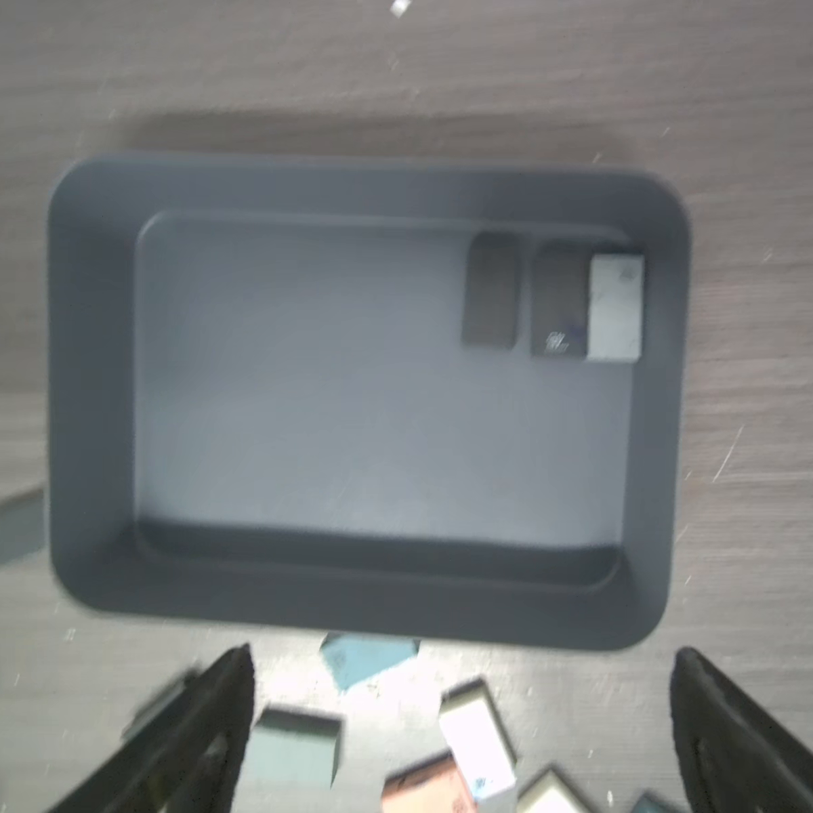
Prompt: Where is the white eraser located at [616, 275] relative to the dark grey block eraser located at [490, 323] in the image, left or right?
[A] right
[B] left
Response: A

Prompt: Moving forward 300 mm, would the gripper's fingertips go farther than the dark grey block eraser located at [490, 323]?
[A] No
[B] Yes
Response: B

